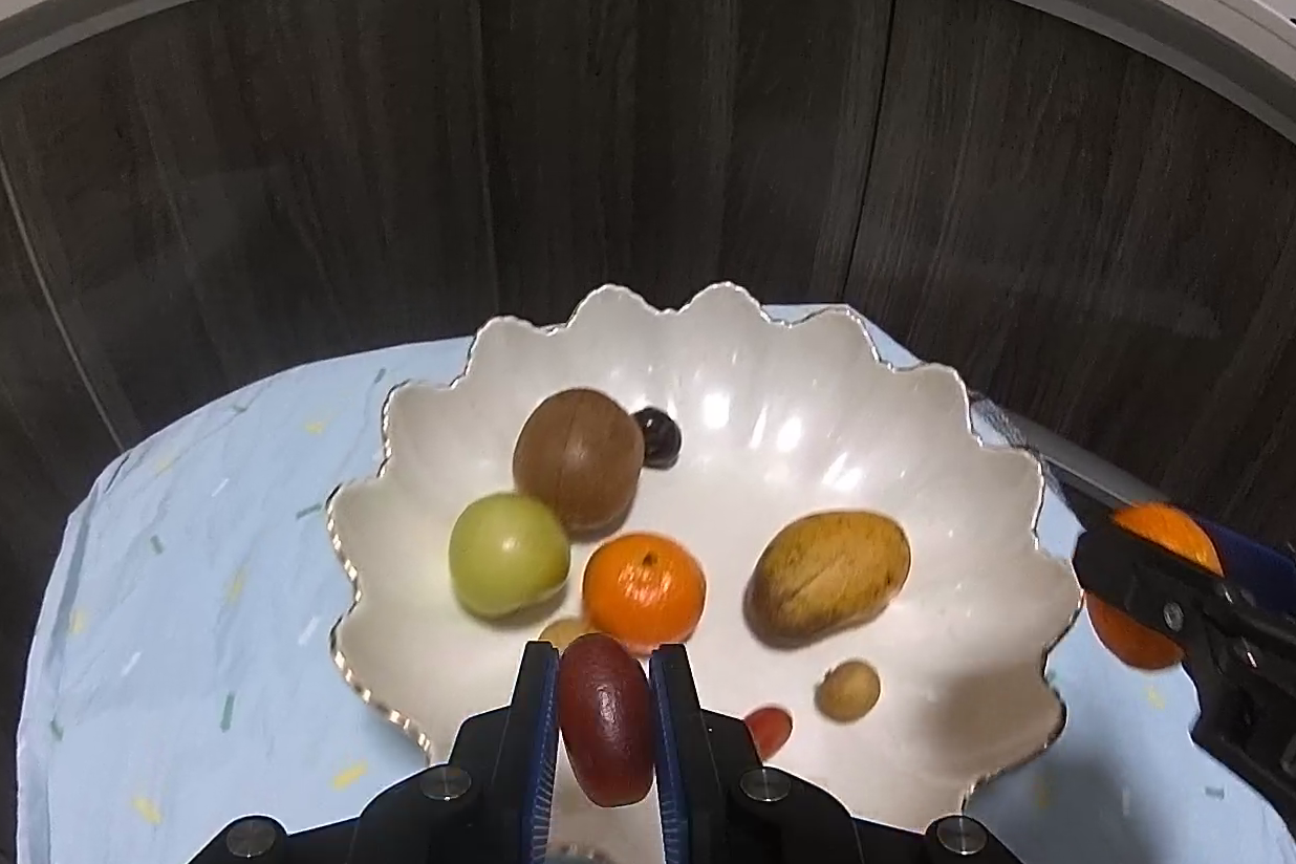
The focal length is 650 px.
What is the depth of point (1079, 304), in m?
0.351
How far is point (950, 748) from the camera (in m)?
0.189
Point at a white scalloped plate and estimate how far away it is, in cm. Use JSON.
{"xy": [795, 423], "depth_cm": 31.5}
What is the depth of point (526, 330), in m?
0.300
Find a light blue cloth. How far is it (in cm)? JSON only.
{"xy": [189, 702], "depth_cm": 22.3}
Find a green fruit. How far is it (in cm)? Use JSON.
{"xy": [509, 549], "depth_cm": 23.1}
